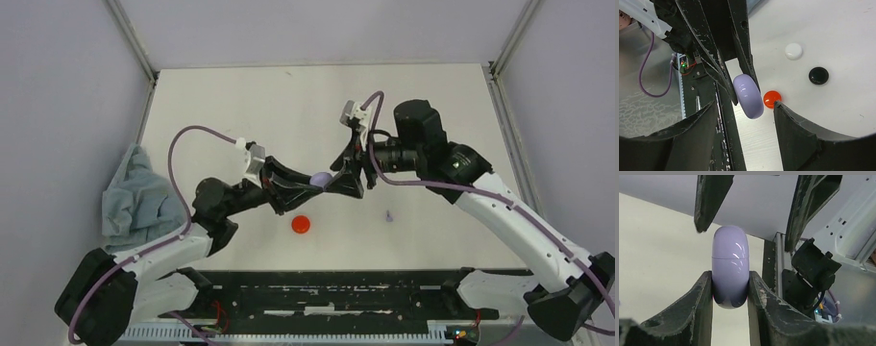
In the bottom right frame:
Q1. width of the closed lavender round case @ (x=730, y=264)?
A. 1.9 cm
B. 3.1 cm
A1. A. 1.9 cm

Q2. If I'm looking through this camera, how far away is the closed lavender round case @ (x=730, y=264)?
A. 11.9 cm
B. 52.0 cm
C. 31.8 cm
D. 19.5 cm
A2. A. 11.9 cm

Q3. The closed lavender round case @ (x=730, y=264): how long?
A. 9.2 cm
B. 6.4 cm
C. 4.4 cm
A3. C. 4.4 cm

